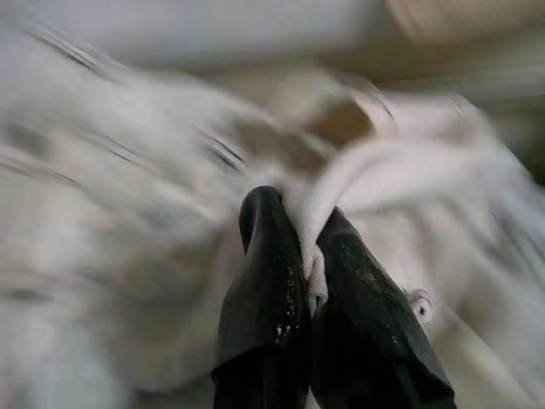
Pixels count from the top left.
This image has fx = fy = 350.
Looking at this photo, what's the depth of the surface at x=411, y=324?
57 millimeters.
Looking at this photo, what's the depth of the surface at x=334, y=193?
83 millimeters.
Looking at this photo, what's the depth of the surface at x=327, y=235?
71 millimeters.
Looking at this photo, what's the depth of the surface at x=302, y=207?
76 millimeters.
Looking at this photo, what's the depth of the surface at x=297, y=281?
61 millimeters.
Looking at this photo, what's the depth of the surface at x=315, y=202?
77 millimeters.
